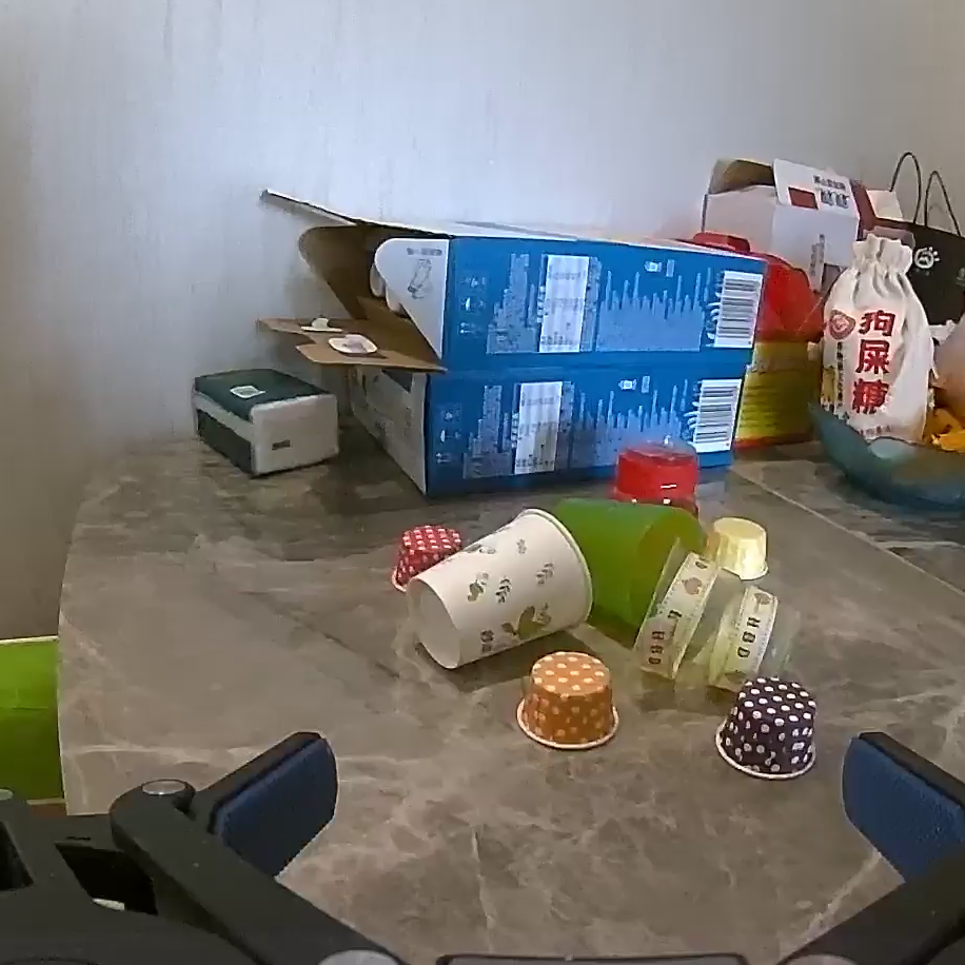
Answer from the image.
**Question:** When passing the white leaf-print paper cup seen at [500, 586] over to the yellow cup seen at [741, 546], does the object travel rightward in the photo?
Options: no | yes
**Answer:** yes

**Question:** To push the orange dotted cup seen at [567, 700] toward the yellow cup seen at [741, 546], should I put my hand on the left or right side of the orange dotted cup seen at [567, 700], as seen from the camera?
Options: right | left
**Answer:** left

**Question:** For a grab at the centre of this view, which way would the grab be too far relative to the blue bowl seen at [924, 456], right or left?
Options: left | right
**Answer:** left

